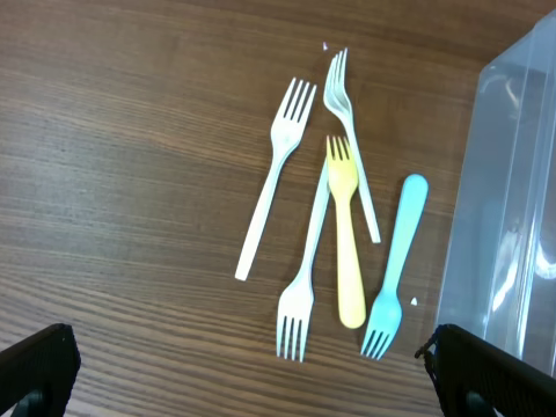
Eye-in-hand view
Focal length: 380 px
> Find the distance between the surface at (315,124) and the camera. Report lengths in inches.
Looking through the camera, the surface at (315,124) is about 12.8 inches away.
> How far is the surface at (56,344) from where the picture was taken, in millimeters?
Along the camera's viewing axis, the surface at (56,344) is 83 millimeters out.
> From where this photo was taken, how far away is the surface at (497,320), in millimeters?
The camera is separated from the surface at (497,320) by 264 millimeters.
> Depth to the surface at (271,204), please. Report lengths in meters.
The estimated depth of the surface at (271,204) from the camera is 0.310 meters.
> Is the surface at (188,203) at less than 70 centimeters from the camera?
yes
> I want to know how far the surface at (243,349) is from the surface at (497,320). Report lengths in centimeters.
The direct distance between the surface at (243,349) and the surface at (497,320) works out to 18.2 centimeters.
